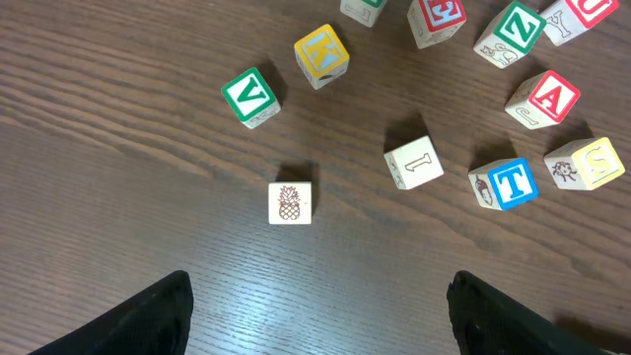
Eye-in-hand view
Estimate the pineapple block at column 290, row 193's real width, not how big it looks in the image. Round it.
0.03 m
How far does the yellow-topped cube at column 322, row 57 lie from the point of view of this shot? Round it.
0.23 m
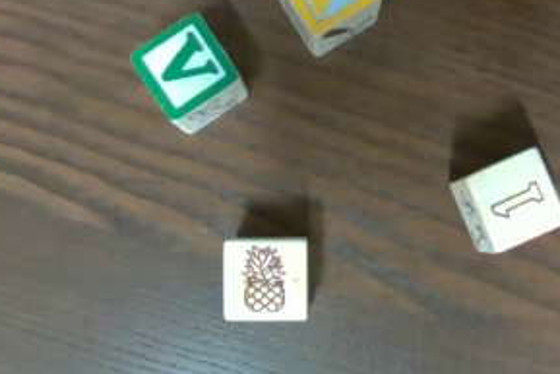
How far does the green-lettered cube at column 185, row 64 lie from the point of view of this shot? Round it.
0.23 m
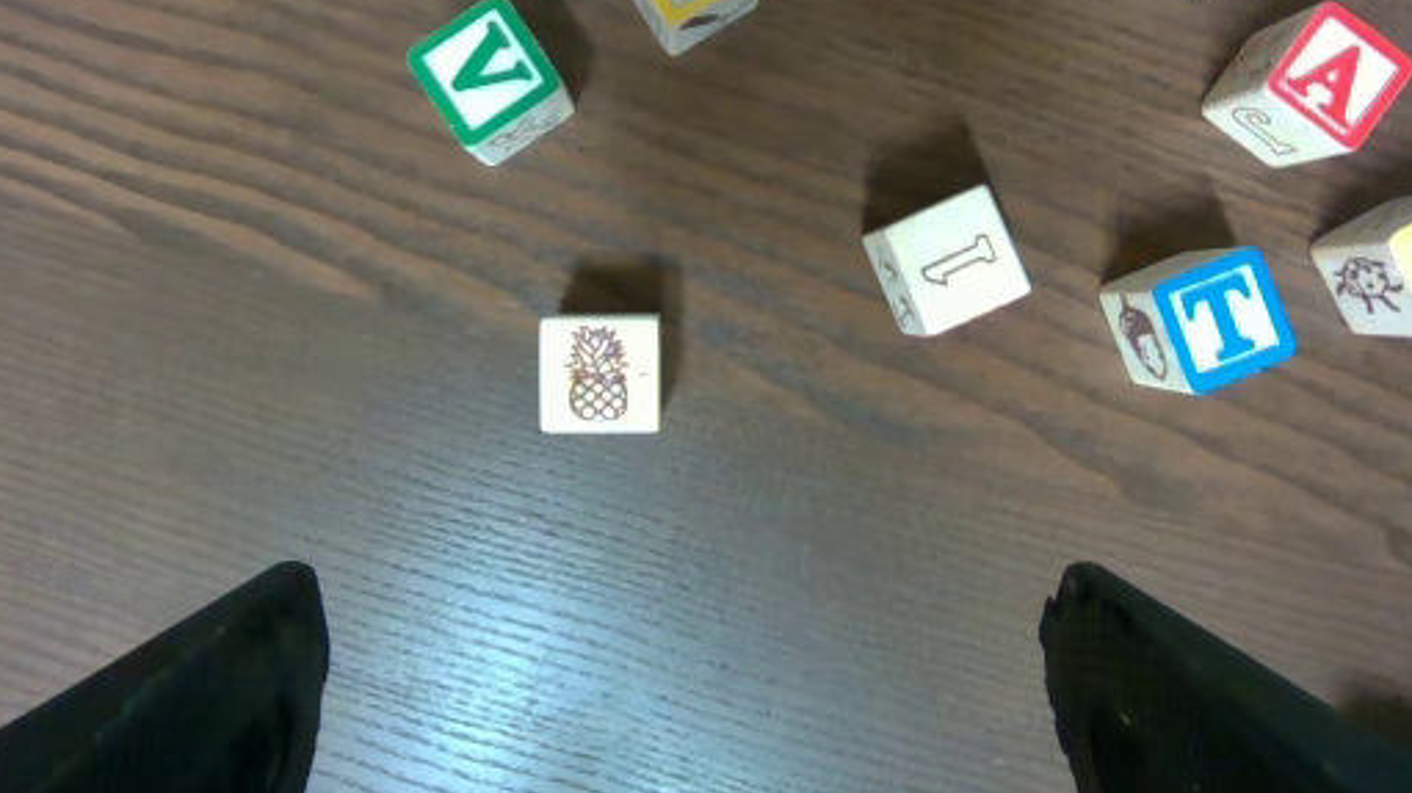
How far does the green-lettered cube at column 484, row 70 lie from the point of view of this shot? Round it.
0.23 m
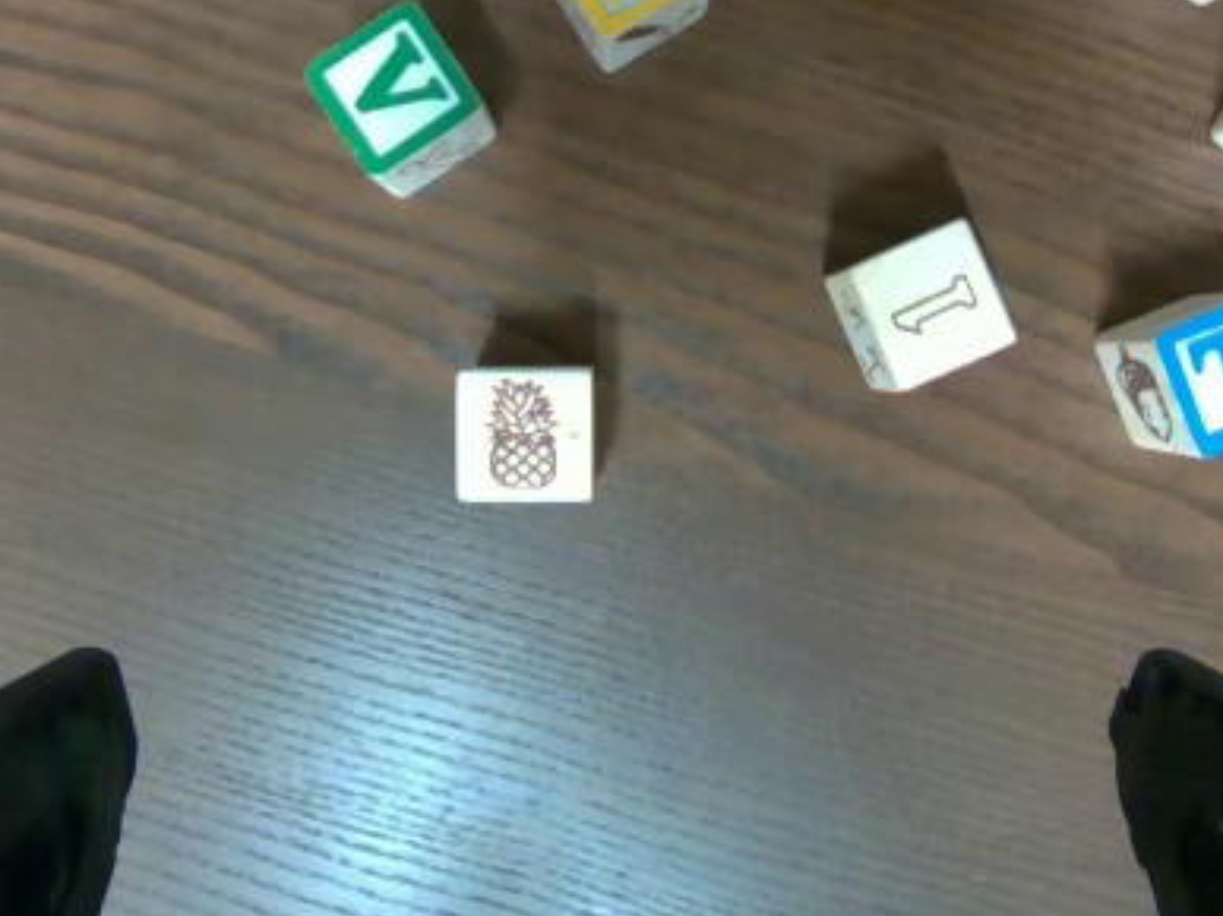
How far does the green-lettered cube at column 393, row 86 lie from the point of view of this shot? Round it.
0.23 m
